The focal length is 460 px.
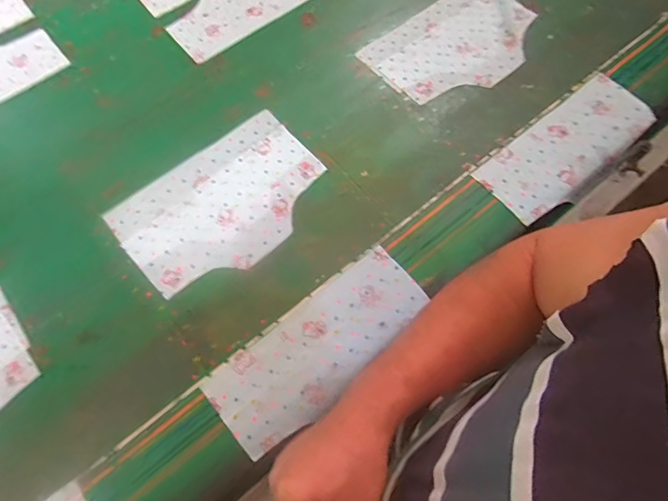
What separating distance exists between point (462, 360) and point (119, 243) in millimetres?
547

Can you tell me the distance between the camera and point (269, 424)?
600mm

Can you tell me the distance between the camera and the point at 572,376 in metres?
0.273

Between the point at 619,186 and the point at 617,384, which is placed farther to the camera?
the point at 619,186

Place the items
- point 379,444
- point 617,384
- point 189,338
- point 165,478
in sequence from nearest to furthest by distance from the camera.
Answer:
point 617,384, point 379,444, point 165,478, point 189,338

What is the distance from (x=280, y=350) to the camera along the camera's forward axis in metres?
0.635

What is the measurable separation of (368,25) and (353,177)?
35.7 cm

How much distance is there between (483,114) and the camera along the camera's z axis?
80.1 cm

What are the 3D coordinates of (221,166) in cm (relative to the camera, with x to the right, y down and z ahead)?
(-18.8, -14.1, 75.8)

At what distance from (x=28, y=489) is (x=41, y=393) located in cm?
11.7

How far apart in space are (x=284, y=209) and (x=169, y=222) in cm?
18.4

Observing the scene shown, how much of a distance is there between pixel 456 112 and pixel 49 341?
73.8 centimetres

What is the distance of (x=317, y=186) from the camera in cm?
74.2

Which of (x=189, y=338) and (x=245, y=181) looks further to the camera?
(x=245, y=181)

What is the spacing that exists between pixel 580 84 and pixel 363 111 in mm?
384

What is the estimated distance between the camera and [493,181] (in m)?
0.744

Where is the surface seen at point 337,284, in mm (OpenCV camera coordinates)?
(4, 50, 675)

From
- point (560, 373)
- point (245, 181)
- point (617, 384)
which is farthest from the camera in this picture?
point (245, 181)

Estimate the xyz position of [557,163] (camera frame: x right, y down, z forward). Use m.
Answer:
(0.364, -0.142, 0.759)

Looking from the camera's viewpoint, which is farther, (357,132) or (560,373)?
(357,132)

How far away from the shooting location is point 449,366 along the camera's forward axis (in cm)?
40.0

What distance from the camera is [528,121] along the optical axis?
0.791 meters

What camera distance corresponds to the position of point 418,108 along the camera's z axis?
0.804 m
